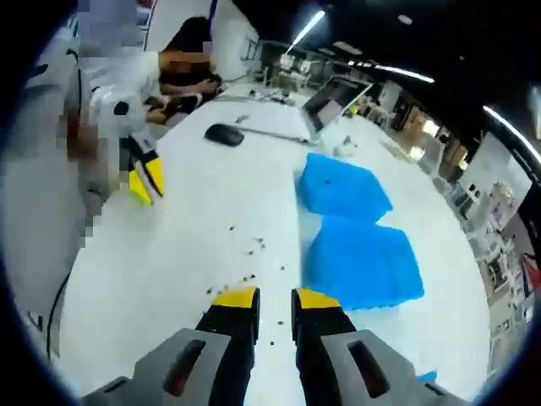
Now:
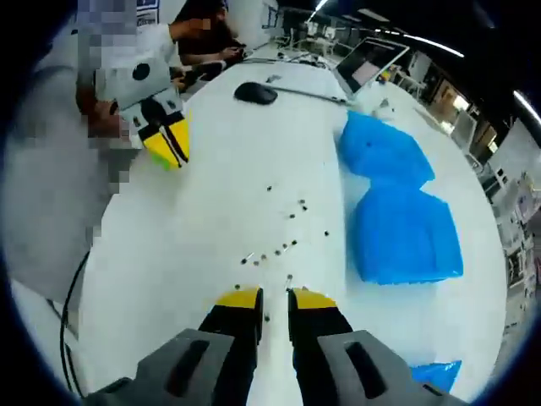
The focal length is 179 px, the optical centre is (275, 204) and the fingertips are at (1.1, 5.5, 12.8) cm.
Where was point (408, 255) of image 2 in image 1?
[365, 282]
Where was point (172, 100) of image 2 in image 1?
[147, 139]
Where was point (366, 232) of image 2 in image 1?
[319, 266]
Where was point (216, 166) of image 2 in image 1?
[185, 206]
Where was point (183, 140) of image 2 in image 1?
[157, 177]
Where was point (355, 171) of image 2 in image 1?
[312, 209]
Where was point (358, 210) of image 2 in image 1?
[313, 247]
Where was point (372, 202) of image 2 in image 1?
[327, 239]
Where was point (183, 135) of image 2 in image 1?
[158, 173]
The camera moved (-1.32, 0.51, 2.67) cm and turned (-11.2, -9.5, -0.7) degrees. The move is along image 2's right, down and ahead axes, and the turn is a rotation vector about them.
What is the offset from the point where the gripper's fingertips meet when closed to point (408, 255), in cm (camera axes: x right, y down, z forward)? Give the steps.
Match in image 1: (365, 282)
Lens distortion: too large to triangulate
Depth by eye ≈ 18.7 cm
Right of the camera ≈ 18.2 cm
Down from the camera ≈ 6.9 cm
From the fingertips = (right, down, depth) − fingertips = (18.2, 6.9, 18.7) − (1.1, 5.5, 12.8) = (17.1, 1.4, 5.9) cm
Between the fingers? no
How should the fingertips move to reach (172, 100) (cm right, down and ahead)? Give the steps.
Match in image 1: (147, 139)
Lens distortion: too large to triangulate
Depth by eye ≈ 16.7 cm
Right of the camera ≈ -13.0 cm
Down from the camera ≈ -13.0 cm
From the fingertips = (right, down, depth) − fingertips = (-13.0, -13.0, 16.7) − (1.1, 5.5, 12.8) = (-14.1, -18.5, 3.9) cm
Between the fingers? no
